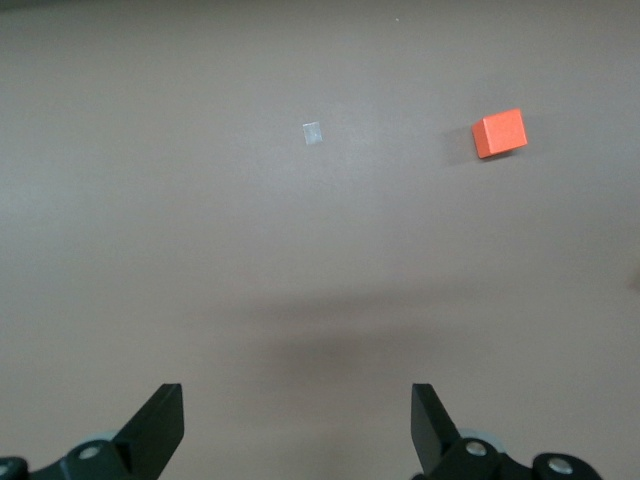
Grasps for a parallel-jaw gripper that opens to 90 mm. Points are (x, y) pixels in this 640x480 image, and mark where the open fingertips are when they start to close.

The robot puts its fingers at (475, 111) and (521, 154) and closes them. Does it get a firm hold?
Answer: Yes

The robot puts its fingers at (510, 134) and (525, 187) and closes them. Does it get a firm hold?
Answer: No

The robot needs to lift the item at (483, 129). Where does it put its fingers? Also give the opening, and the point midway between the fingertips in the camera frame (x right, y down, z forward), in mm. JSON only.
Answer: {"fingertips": [[478, 113], [512, 157]], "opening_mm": 77, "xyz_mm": [240, -152, 538]}

